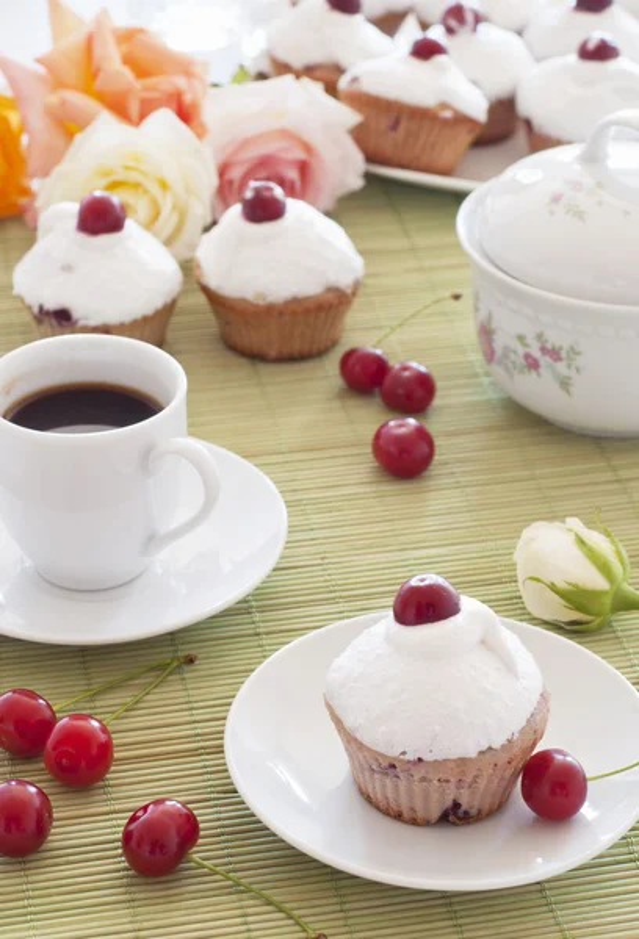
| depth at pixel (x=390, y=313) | 36.5 inches |
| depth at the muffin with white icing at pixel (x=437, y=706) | 23.0 inches |
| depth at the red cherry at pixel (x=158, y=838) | 23.3 inches |
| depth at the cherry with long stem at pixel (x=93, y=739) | 24.6 inches |
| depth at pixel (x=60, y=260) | 33.3 inches |
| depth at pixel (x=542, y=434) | 32.8 inches |
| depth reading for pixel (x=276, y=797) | 23.6 inches |
